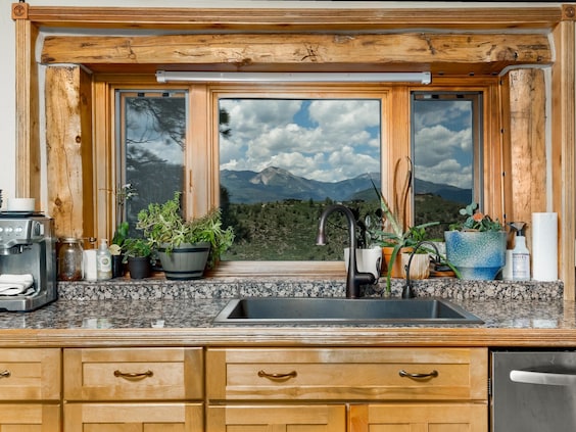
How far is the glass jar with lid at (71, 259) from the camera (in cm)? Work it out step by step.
Opposite edges: (70, 237), (70, 281)
Actual size ≈ 19.1 cm
Apparent size = 281 - 237 = 44 px
Focal length ≈ 560 px
Depth = focal length · actual size / apparent size = 560 · 19.1 / 44 = 243.1 cm
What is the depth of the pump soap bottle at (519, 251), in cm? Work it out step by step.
Opposite edges: (519, 221), (521, 280)
Actual size ≈ 25.7 cm
Apparent size = √((521 - 519)² + (280 - 221)²) = 59 px
Depth = focal length · actual size / apparent size = 560 · 25.7 / 59 = 243.9 cm
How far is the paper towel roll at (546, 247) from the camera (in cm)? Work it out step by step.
Opposite edges: (544, 212), (544, 281)
Actual size ≈ 29.6 cm
Apparent size = 281 - 212 = 69 px
Depth = focal length · actual size / apparent size = 560 · 29.6 / 69 = 240.2 cm
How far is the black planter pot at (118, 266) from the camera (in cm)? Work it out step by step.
Opposite edges: (118, 254), (118, 277)
Actual size ≈ 10.4 cm
Apparent size = 277 - 254 = 23 px
Depth = focal length · actual size / apparent size = 560 · 10.4 / 23 = 253.2 cm
